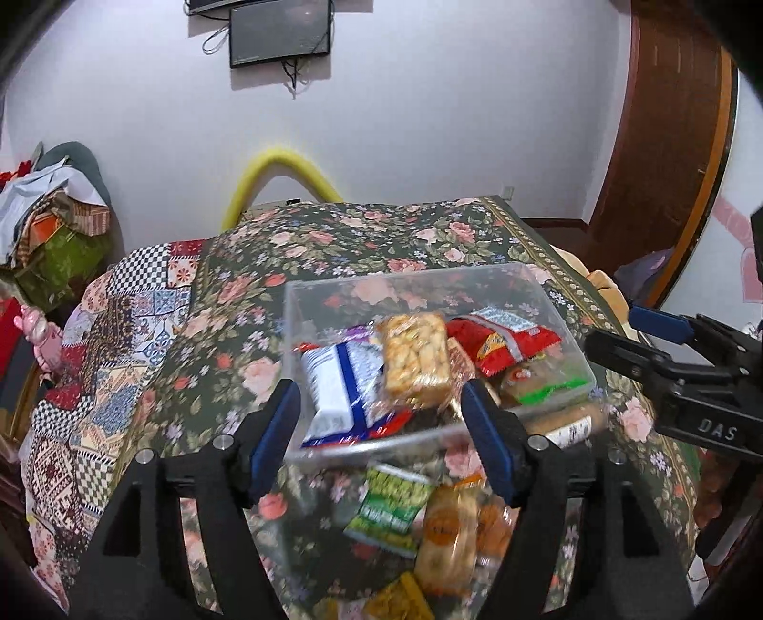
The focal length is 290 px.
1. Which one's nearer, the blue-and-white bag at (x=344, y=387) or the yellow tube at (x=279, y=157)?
The blue-and-white bag.
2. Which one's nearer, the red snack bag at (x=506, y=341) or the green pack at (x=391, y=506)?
The green pack.
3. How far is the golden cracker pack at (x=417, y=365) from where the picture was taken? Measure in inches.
7.6 in.
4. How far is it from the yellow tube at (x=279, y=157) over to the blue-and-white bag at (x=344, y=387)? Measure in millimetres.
1209 mm.
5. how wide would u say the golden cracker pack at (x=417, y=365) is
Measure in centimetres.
4.7 cm.
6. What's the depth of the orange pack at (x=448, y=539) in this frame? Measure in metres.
0.151 m.
